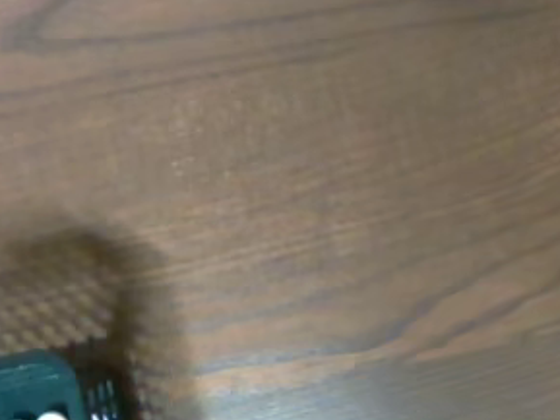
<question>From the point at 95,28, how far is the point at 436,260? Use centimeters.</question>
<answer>25.4</answer>
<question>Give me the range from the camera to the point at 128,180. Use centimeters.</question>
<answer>39.9</answer>
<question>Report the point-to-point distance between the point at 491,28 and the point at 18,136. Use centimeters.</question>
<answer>29.8</answer>
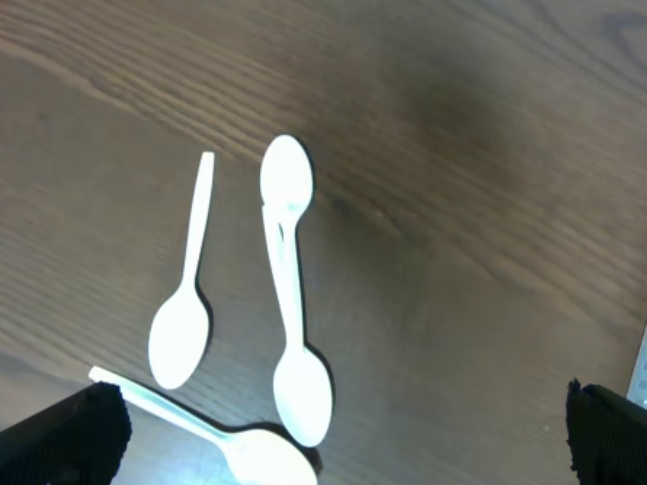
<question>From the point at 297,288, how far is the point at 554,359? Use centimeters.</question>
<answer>19.4</answer>
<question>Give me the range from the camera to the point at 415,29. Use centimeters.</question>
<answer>38.6</answer>
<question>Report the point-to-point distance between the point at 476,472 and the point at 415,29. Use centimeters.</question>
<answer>34.2</answer>
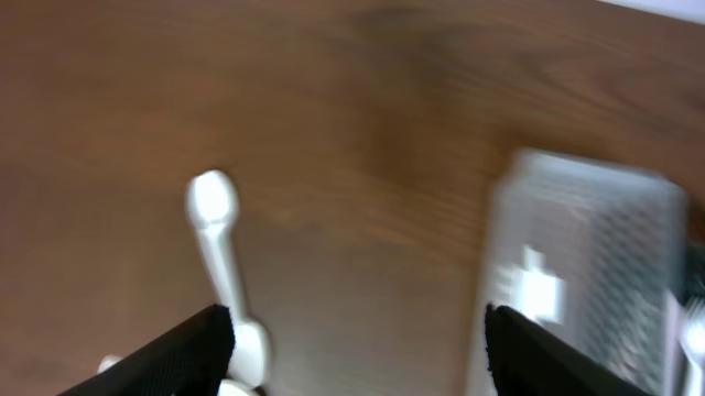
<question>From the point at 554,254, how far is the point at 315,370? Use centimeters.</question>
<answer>26.9</answer>
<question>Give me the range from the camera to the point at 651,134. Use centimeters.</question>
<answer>39.7</answer>
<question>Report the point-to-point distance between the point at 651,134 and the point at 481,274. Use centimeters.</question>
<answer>25.3</answer>
